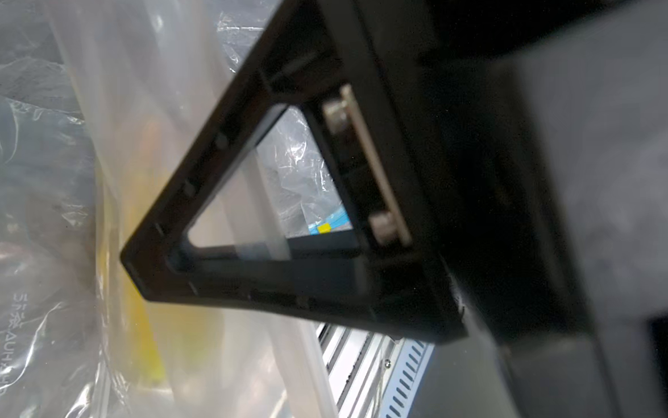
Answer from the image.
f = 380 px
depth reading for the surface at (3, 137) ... 31.3 centimeters.
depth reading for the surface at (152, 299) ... 10.0 centimeters.
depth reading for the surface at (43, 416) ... 26.9 centimeters.
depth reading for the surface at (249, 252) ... 9.8 centimeters.
